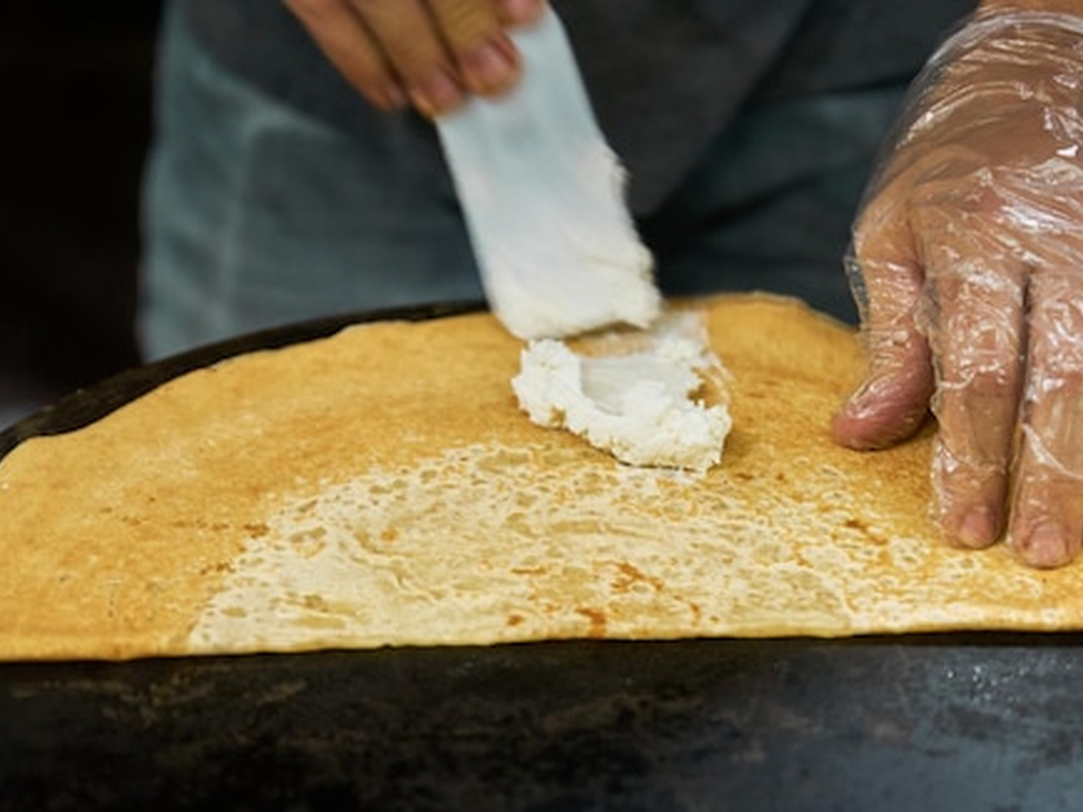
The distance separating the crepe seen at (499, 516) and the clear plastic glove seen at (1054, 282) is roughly 16 cm.
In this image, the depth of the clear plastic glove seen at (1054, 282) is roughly 70 cm.
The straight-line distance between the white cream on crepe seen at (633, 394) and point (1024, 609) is 13 cm.
